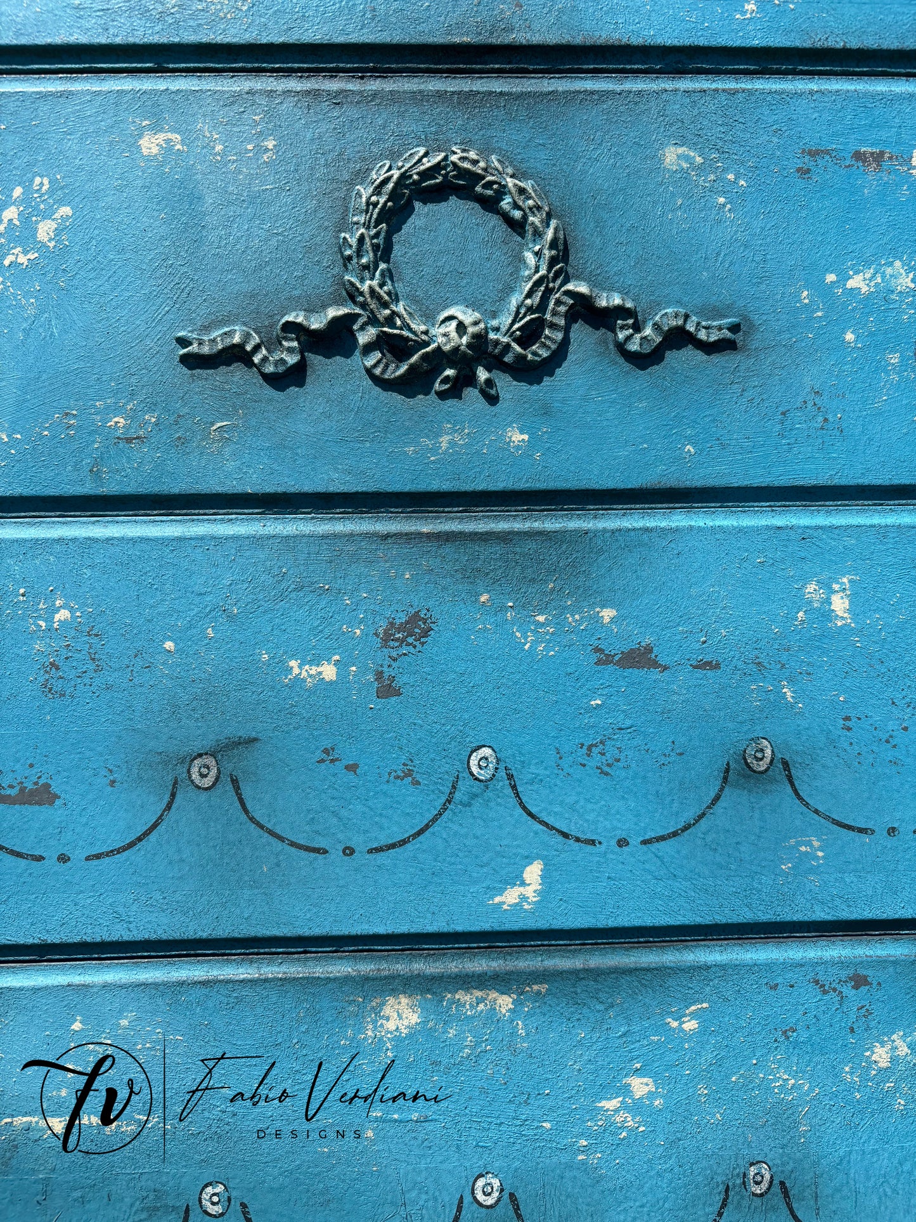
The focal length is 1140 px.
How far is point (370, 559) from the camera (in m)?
0.476
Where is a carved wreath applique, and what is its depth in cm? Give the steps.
Position in the image: (459, 324)
Opposite edges: (181, 338), (733, 319)
Size in the image = sqrt((733 - 181)**2 + (338 - 319)**2) = 552 px
Actual size ~ 22.6 cm
Distance from the camera = focal length * actual size / size in the image = 1140 * 22.6 / 552 = 46.7 cm
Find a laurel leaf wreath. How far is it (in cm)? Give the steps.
Position in the image: (482, 189)
Opposite edges: (341, 236), (563, 248)
Size in the image = sqrt((563 - 341)**2 + (248 - 236)**2) = 222 px
Actual size ~ 9.1 cm
Distance from the camera = focal length * actual size / size in the image = 1140 * 9.1 / 222 = 46.7 cm
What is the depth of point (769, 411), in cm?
48.1
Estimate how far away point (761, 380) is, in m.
0.480
